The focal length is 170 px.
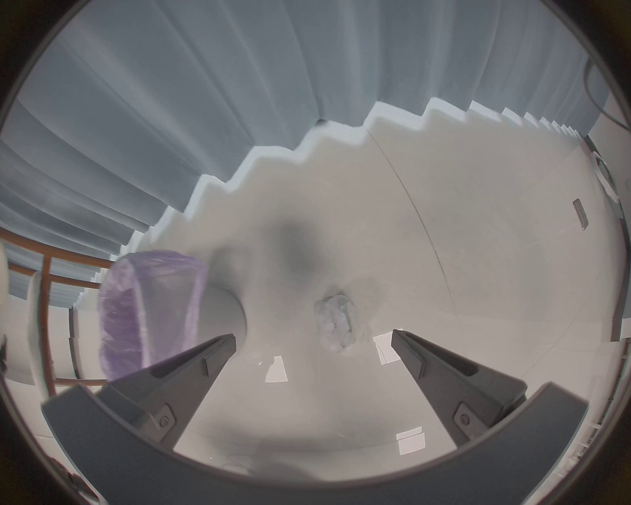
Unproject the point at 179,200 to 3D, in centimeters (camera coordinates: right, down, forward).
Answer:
(-41.6, -16.1, 42.7)

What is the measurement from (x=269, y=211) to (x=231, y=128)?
242mm

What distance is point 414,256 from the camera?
0.305 metres

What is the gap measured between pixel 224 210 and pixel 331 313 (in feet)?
1.282

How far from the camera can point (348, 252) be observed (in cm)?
34.0

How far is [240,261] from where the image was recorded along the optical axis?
39.1 cm

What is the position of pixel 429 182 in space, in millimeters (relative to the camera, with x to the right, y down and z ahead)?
(265, -163, 333)

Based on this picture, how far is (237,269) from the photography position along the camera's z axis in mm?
387

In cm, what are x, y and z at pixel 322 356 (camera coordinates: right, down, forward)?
(1.5, 20.0, 29.7)

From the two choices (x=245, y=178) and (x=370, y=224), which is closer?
(x=370, y=224)

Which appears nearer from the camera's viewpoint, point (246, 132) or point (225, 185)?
point (246, 132)

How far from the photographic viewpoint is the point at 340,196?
37.1 cm

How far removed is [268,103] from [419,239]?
0.409m

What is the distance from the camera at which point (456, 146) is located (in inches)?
13.01

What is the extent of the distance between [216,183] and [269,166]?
193 mm

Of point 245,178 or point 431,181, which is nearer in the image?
point 431,181

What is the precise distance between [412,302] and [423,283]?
0.142 ft

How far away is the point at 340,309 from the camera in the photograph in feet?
0.765

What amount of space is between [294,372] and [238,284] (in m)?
0.230

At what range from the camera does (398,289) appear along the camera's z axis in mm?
300

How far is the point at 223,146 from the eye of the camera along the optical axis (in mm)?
356

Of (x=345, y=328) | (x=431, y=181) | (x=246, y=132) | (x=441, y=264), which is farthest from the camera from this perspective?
(x=246, y=132)

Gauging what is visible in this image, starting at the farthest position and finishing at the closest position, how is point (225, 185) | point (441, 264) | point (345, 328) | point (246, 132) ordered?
point (225, 185) → point (246, 132) → point (441, 264) → point (345, 328)
